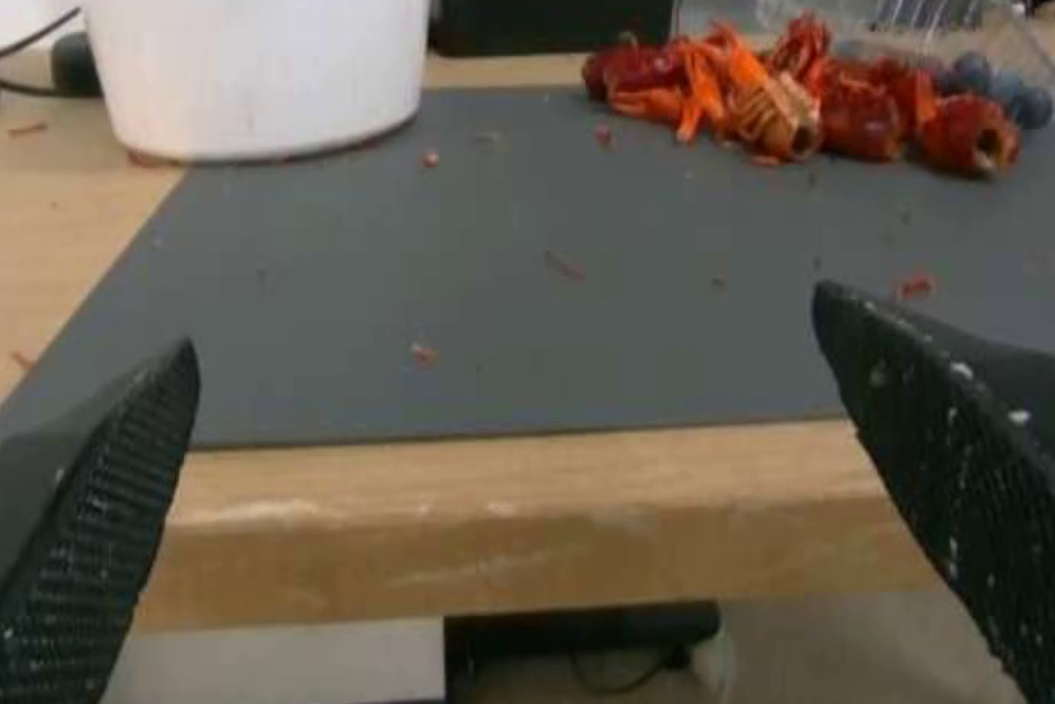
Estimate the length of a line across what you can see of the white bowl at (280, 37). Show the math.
Physical span ~ 18.6 cm
Edges: (93, 48), (426, 29)
Span in the image = sqrt((426 - 93)**2 + (48 - 29)**2) = 334 px
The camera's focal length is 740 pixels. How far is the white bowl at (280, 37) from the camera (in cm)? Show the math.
Depth = focal length * physical span / span in the image = 740 * 18.6 / 334 = 41.2 cm
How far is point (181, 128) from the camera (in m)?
0.40
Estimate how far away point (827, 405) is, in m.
0.21
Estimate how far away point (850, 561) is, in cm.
19.4
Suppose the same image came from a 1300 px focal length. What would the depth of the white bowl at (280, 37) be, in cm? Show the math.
Depth = focal length * physical span / span in the image = 1300 * 18.6 / 334 = 72.4 cm
